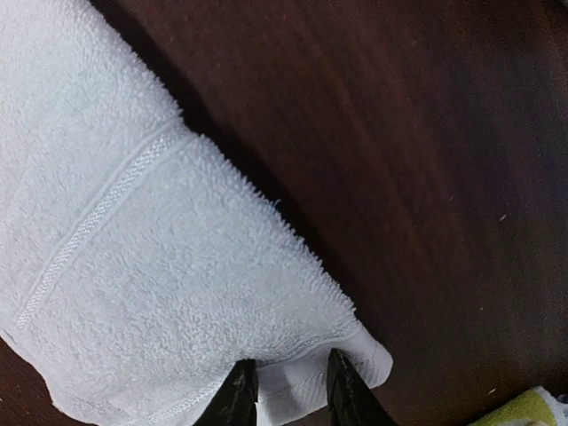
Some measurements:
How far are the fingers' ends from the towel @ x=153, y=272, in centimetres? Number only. 5.6
